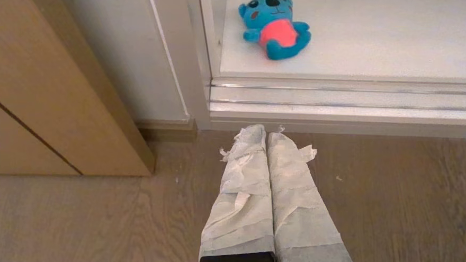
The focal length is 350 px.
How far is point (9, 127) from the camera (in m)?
0.541
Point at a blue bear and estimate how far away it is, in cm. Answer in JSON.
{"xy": [283, 35], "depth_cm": 70.8}
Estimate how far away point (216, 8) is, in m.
0.661
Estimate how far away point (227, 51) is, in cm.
77.8
